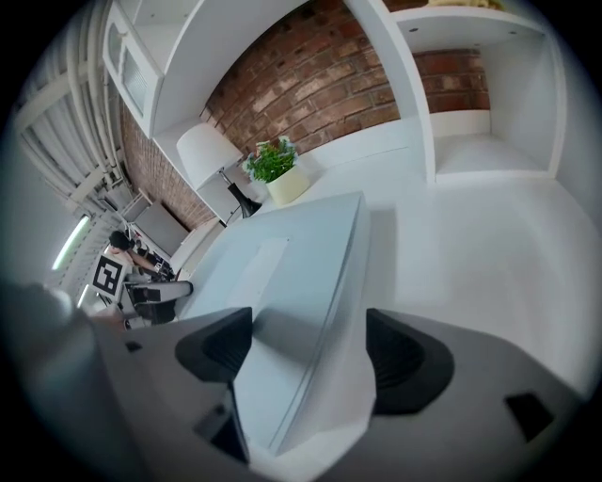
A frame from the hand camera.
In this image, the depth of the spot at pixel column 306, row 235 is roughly 0.127 metres.
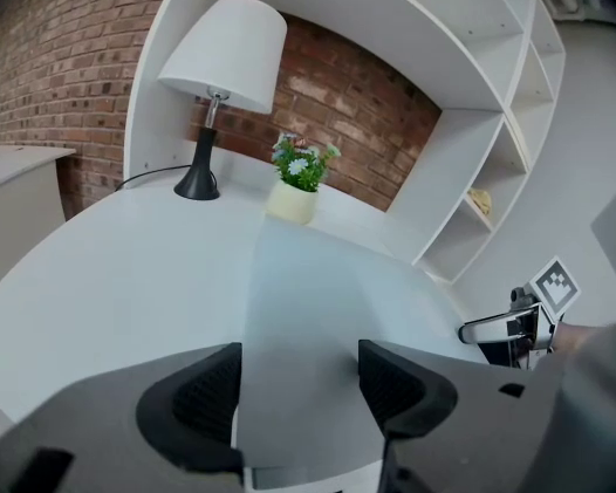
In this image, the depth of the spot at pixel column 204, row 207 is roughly 0.308 metres.
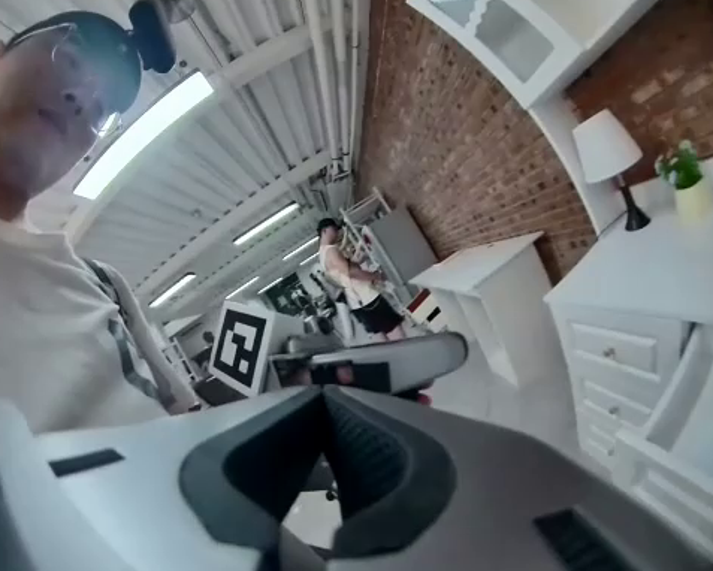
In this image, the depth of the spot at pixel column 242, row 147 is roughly 2.031 metres.
